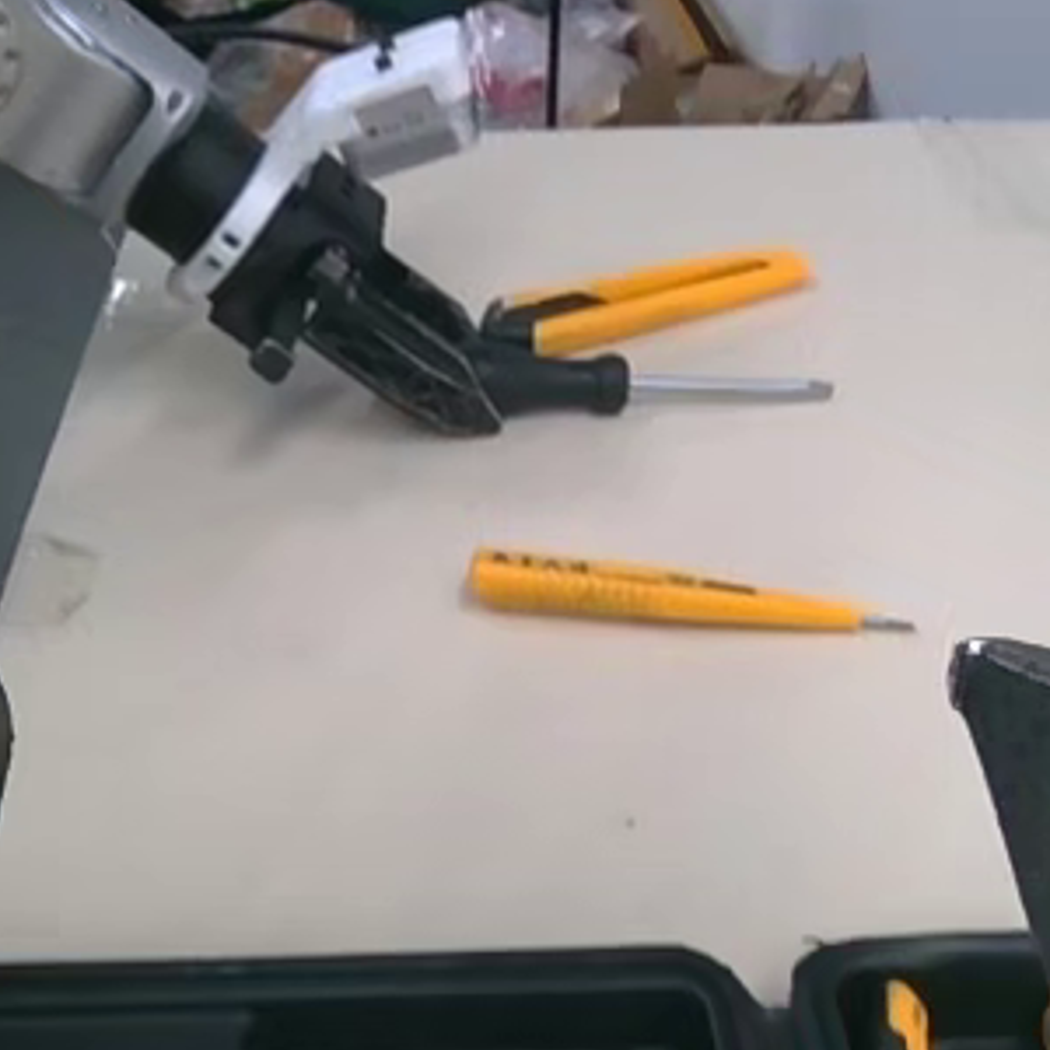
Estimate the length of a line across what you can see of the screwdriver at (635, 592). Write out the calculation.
Physical size ≈ 12.2 cm
Edges: (469, 576), (904, 620)
Size in the image = √((904 - 469)² + (620 - 576)²) = 437 px
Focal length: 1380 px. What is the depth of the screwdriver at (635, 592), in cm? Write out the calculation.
Depth = focal length · physical size / size in the image = 1380 · 12.2 / 437 = 38.5 cm
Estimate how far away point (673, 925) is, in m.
0.302
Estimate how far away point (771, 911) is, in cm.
30.4
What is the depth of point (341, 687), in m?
0.369
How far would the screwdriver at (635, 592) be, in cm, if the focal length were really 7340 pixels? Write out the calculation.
Depth = focal length · physical size / size in the image = 7340 · 12.2 / 437 = 204.9 cm
